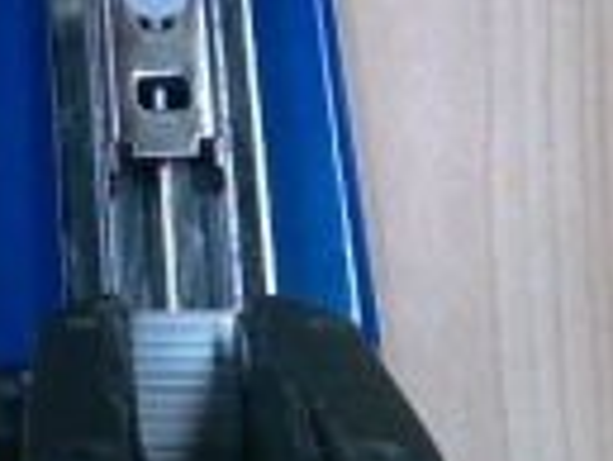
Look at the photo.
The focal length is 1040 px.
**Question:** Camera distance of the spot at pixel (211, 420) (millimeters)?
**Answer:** 96 millimeters

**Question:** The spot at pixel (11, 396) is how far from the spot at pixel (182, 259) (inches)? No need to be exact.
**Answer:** 1 inch

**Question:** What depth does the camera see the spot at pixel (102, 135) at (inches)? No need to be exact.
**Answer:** 5 inches

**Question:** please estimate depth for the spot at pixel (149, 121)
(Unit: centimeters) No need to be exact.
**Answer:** 12 centimeters

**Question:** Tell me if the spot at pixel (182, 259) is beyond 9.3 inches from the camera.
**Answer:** No

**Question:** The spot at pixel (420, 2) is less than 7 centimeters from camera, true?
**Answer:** No

